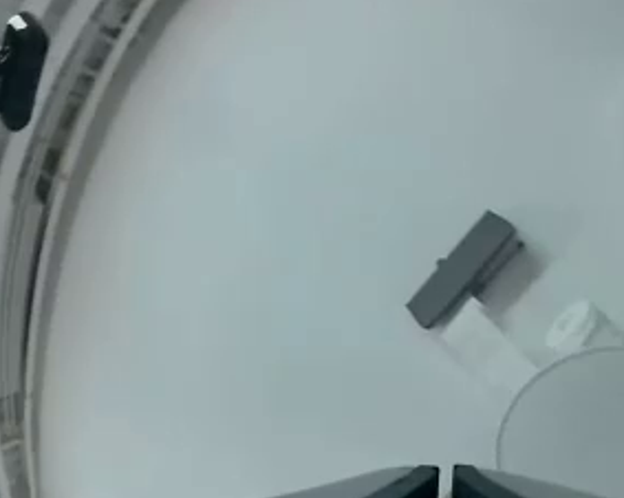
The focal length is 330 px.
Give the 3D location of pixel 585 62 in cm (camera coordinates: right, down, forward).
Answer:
(58.9, -48.4, 57.0)

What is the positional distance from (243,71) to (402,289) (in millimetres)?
834

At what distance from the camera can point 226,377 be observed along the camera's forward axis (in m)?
1.060

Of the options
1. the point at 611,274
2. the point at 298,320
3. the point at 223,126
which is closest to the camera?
the point at 611,274

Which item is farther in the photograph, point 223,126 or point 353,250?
point 223,126

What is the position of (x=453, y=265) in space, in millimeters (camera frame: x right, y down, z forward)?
(297, 31, 671)

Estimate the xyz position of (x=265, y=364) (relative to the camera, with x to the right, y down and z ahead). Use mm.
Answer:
(-147, 330, 978)

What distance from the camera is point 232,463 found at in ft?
3.508

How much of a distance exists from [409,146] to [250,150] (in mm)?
472

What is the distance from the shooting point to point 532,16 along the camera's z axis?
63.7 centimetres

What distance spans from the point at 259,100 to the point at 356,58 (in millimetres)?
310

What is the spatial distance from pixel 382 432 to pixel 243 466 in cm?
55.4

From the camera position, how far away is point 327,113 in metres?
0.898

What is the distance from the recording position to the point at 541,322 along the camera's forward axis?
604mm

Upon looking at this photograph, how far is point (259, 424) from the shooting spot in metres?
0.998

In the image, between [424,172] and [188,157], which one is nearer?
[424,172]

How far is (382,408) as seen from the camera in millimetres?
792

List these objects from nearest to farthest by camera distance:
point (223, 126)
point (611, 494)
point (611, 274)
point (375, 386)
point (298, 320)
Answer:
point (611, 494)
point (611, 274)
point (375, 386)
point (298, 320)
point (223, 126)

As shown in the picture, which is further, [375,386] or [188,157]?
[188,157]

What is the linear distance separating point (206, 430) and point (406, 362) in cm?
79.6

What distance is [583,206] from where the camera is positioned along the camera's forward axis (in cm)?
56.9

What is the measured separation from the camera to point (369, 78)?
0.844 m

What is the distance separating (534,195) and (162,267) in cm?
117.2
